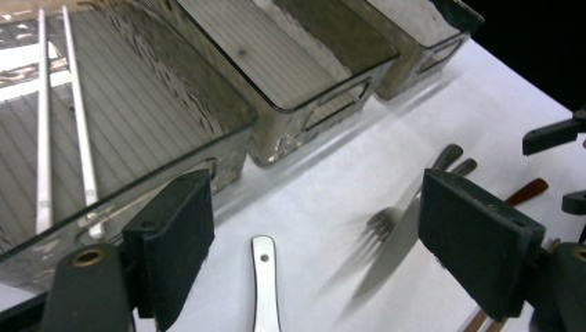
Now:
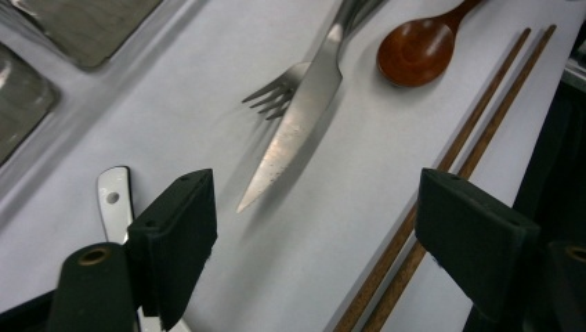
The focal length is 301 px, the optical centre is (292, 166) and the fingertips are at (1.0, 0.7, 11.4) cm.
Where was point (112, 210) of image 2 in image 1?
[263, 268]
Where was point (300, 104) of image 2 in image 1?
[397, 238]
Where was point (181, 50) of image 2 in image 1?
[319, 172]
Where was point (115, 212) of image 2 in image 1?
[265, 269]
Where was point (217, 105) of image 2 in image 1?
[335, 217]
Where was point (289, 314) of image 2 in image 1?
out of view
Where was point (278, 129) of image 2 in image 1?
[379, 249]
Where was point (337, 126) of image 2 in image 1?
[411, 260]
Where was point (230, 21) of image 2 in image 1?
[352, 164]
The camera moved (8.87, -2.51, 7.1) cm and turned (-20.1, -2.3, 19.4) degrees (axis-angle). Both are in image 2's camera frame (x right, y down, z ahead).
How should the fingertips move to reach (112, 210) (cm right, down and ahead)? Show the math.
Match in image 1: (263, 268)
Lens distortion: small
Without the rotation = (263, 268) rotated by (20.1, 2.3, -19.4) degrees = (293, 162)
Parallax in x = 293 - 112 = 181 px
Pixels from centre = 293 - 292 = 1 px
Depth = (focal length * move right - pixels from centre * move ahead) / parallax = (301 * 8.87 - 1 * 7.1) / 181 = (2669.87 - 7.1) / 181 = 2662.77 / 181 = 14.7 cm
Right of the camera = (x - centre x) * depth / focal length = (112 - 292) * 14.7 / 301 = -8.8 cm
Down from the camera = (y - centre y) * depth / focal length = (210 - 166) * 14.7 / 301 = 2.1 cm
From the fingertips = (right, down, depth) - fingertips = (-8.8, 2.1, 14.7) - (1.0, 0.7, 11.4) = (-9.8, 1.4, 3.3) cm
Between the fingers? no
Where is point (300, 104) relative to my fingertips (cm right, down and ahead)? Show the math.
Match in image 1: (397, 238)
Lens distortion: small
Without the rotation = (397, 238) rotated by (20.1, 2.3, -19.4) degrees = (411, 92)
Parallax in x = 411 - 300 = 111 px
Pixels from centre = 411 - 292 = 119 px
Depth = (focal length * move right - pixels from centre * move ahead) / parallax = (301 * 8.87 - 119 * 7.1) / 111 = (2669.87 - 844.9) / 111 = 1824.97 / 111 = 16.4 cm
Right of the camera = (x - centre x) * depth / focal length = (300 - 292) * 16.4 / 301 = 0.4 cm
Down from the camera = (y - centre y) * depth / focal length = (104 - 166) * 16.4 / 301 = -3.4 cm
From the fingertips = (right, down, depth) - fingertips = (0.4, -3.4, 16.4) - (1.0, 0.7, 11.4) = (-0.6, -4.1, 5.0) cm
Between the fingers? no
